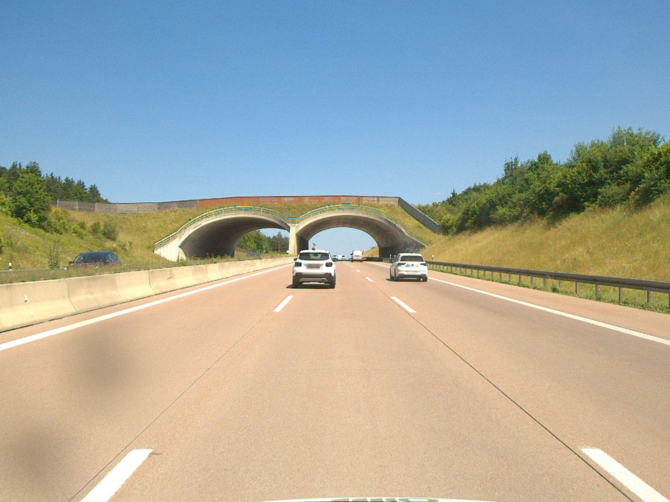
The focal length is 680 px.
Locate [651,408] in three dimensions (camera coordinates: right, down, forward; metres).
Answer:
(3.15, 1.49, 6.66)

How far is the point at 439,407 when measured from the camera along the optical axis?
21.5 ft

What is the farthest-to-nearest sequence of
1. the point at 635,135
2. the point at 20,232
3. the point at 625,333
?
the point at 20,232 → the point at 635,135 → the point at 625,333

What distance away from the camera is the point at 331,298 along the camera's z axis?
2115 centimetres

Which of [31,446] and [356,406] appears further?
[356,406]

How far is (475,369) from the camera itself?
28.7 feet

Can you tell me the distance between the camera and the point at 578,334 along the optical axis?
40.6ft

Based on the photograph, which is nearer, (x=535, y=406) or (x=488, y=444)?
(x=488, y=444)

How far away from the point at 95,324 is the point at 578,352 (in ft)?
30.1

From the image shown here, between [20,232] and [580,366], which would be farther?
[20,232]

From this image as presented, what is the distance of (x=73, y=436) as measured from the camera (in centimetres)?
553

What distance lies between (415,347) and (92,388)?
16.8 feet

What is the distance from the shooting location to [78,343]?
35.8ft

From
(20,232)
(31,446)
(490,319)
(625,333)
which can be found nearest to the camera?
(31,446)

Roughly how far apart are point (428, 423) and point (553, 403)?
5.15ft

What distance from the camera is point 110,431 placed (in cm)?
568

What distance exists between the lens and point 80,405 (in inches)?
264

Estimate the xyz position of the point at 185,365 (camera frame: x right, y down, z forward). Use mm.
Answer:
(-1964, 1435, 8930)

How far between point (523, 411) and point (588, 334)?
666 centimetres

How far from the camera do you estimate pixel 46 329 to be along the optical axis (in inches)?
505

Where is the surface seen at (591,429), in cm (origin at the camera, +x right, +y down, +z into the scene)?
(223, 147, 584)

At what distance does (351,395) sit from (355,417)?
2.96ft

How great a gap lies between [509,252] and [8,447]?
51.8m
